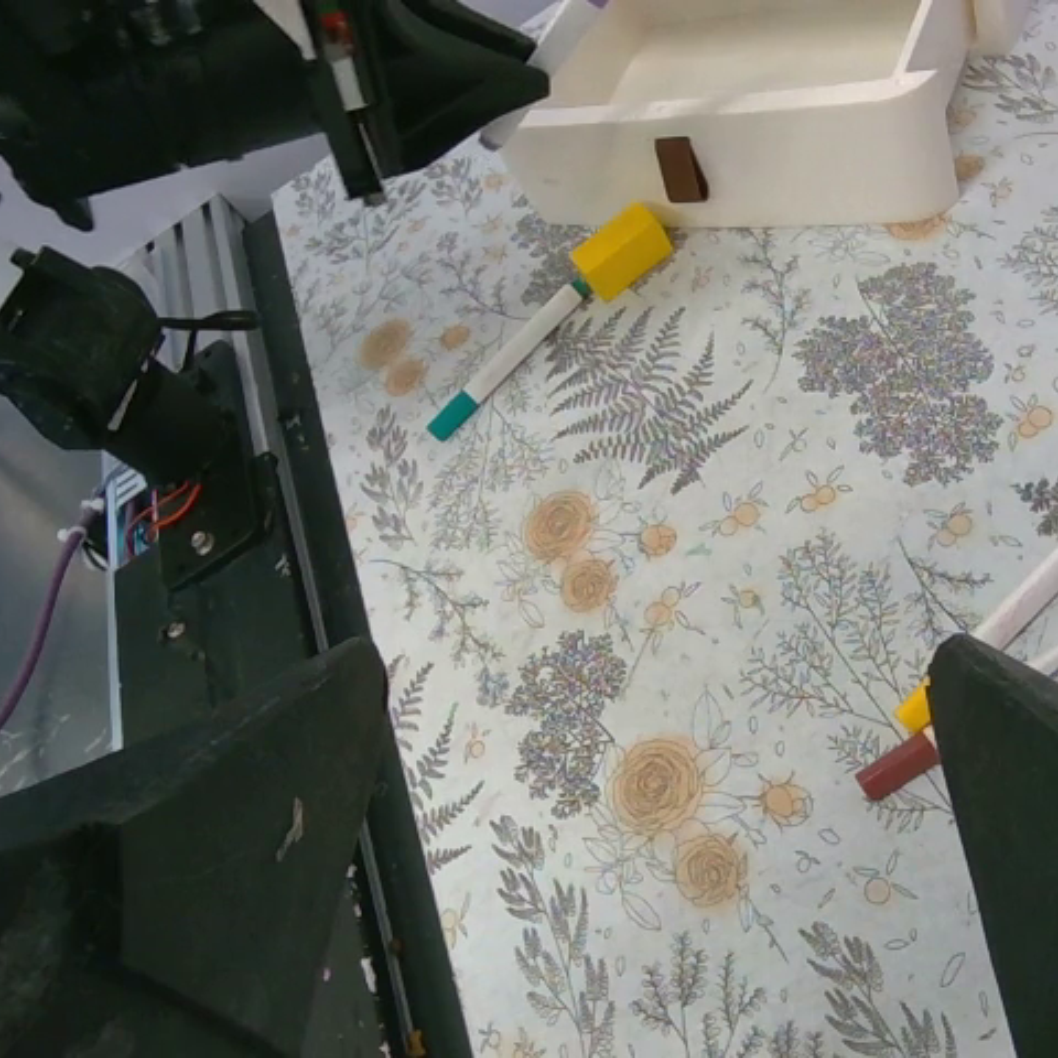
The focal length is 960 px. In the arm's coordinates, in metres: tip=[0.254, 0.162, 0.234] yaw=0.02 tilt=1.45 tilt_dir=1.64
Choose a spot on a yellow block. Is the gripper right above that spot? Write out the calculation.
Yellow block: pixel (629, 243)
Going straight down, the gripper lands at: (914, 923)
Error right in the image ≈ -0.100 m
Error up in the image ≈ 0.356 m
Image right, in the arm's axes = (cos(yaw), sin(yaw)) = (cos(0.02), sin(0.02)) = (1.000, 0.020)
Image up, in the arm's axes = (-sin(yaw), cos(yaw)) = (-0.020, 1.000)
Move = error right × image right + error up × image up = -0.100 × (1.000, 0.020) + 0.356 × (-0.020, 1.000) = (-0.107, 0.354) m
Goal = tip + move = (0.254, 0.162) + (-0.107, 0.354) = (0.147, 0.516) m
Length of the move = √((-0.107)² + 0.354²) = 0.370 m
Lined up (within 0.02 m)? 0.370 ≥ 0.02, so no
